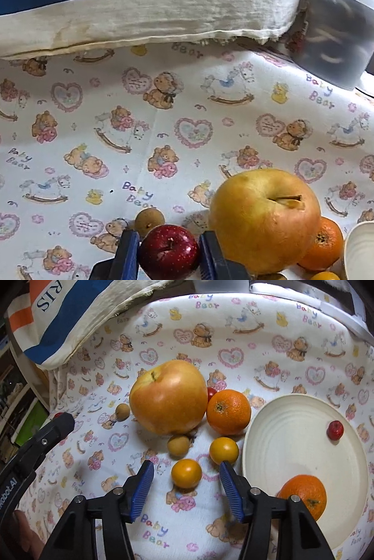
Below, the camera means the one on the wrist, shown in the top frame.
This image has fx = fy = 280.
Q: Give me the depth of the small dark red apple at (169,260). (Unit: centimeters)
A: 10.7cm
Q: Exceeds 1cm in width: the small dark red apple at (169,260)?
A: Yep
